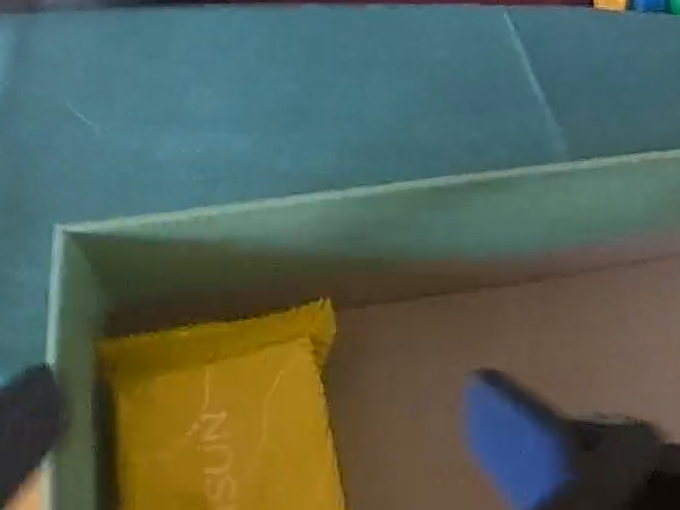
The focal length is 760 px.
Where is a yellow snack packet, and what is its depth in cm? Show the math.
Pixel: (228, 460)
Endpoints: (116, 458), (331, 441)
Apparent span = sqrt((331 - 116)^2 + (458 - 441)^2) = 216 px
True span ≈ 5.7 cm
Distance = focal length * true span / apparent span = 760 * 5.7 / 216 = 20.1 cm
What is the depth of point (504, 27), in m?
0.323
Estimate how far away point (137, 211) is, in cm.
26.7
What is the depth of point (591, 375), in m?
0.220
